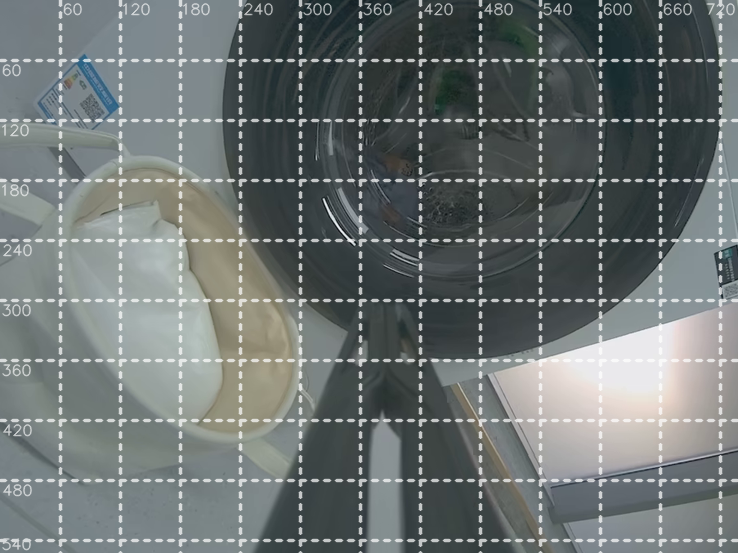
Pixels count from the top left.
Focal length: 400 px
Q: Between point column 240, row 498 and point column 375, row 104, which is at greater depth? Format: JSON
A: {"answer": "point column 240, row 498"}
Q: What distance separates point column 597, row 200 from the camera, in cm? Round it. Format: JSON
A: {"answer_cm": 40}
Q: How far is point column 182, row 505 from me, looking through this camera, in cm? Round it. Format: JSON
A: {"answer_cm": 51}
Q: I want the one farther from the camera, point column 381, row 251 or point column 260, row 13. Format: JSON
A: {"answer": "point column 381, row 251"}
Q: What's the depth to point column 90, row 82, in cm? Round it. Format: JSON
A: {"answer_cm": 44}
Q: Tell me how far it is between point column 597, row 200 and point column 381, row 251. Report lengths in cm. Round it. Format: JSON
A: {"answer_cm": 24}
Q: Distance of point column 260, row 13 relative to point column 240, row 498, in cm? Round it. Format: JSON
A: {"answer_cm": 61}
